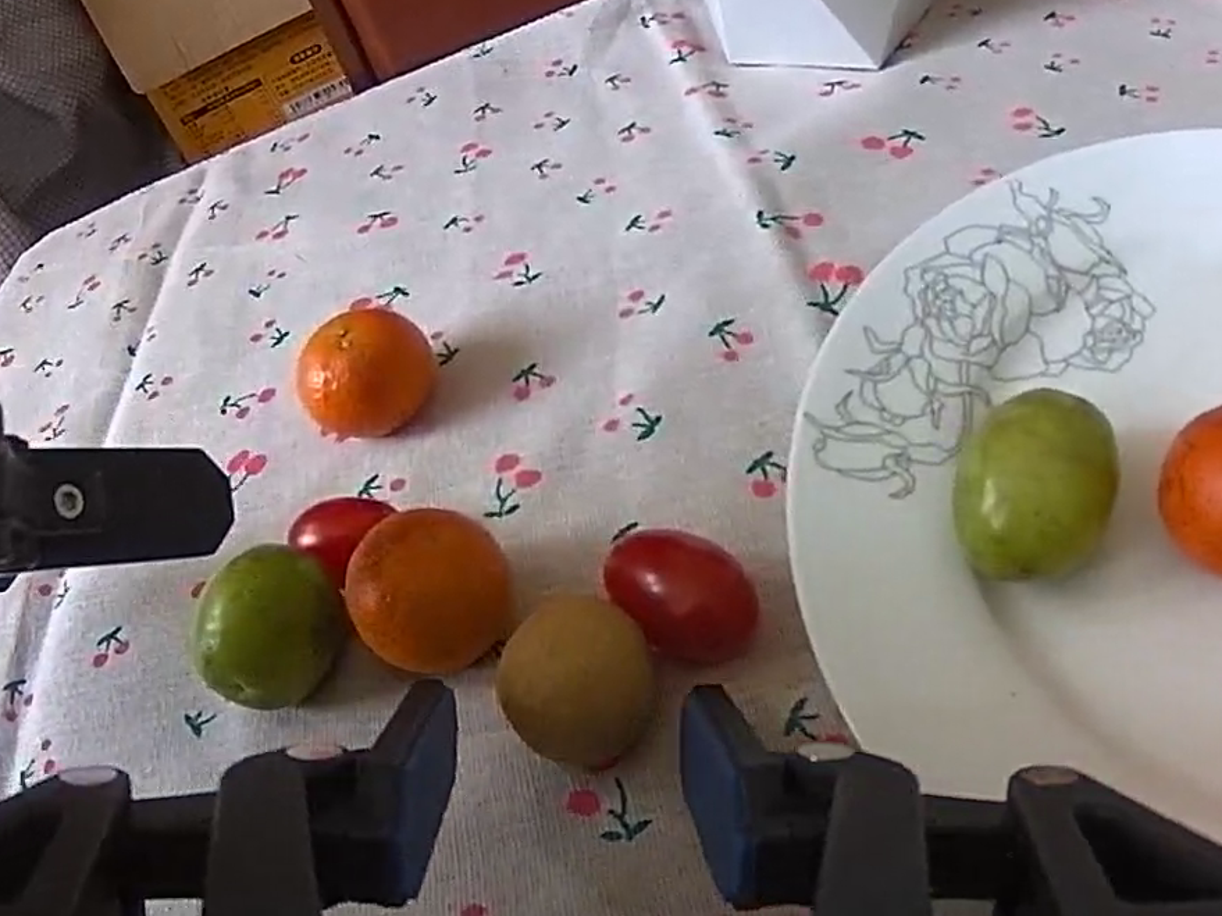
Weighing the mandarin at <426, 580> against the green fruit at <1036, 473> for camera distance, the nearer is the green fruit.
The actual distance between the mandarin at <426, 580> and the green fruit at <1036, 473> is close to 10.5cm.
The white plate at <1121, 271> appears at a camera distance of 20.3cm.
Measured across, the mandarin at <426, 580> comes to 3.0cm.
